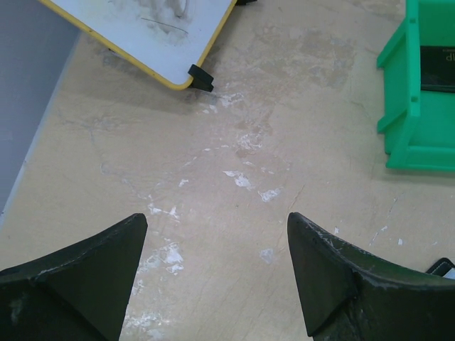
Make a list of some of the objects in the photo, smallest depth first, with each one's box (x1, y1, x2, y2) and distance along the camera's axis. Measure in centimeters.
1. white board with yellow edge: [41, 0, 237, 90]; 32.6 cm
2. green plastic crate: [378, 0, 455, 171]; 33.7 cm

